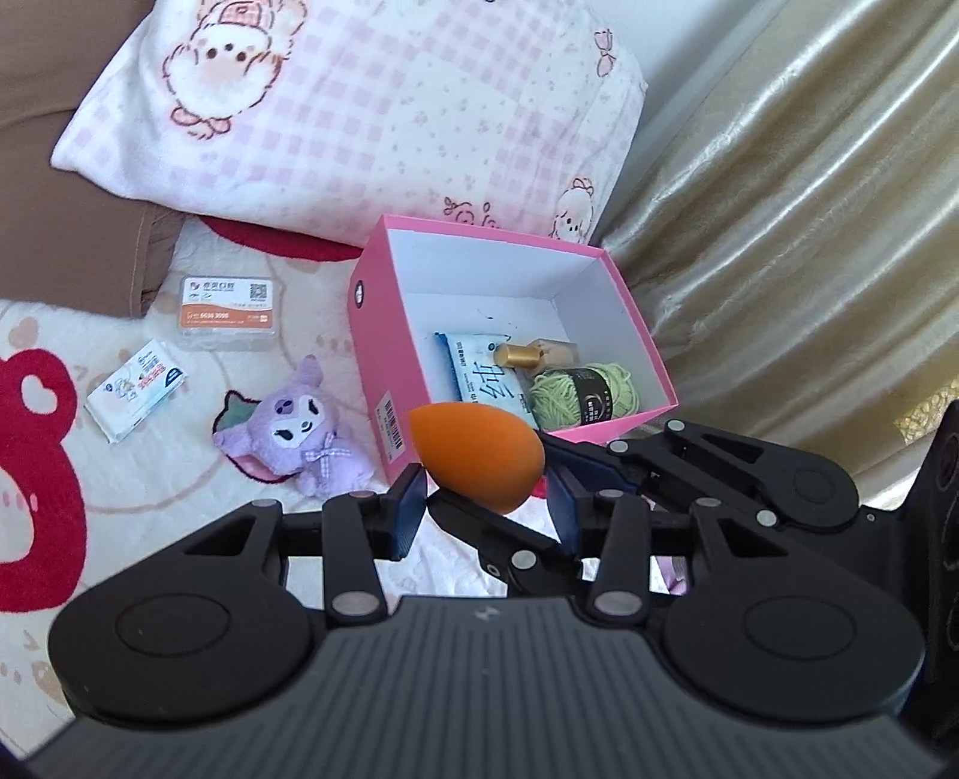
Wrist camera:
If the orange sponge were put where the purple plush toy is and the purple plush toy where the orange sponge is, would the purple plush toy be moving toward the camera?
Yes
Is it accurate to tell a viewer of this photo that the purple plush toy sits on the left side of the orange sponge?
Yes
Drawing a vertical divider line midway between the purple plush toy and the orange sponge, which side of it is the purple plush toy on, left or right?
Left
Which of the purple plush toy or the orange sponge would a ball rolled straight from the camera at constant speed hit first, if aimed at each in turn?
The orange sponge
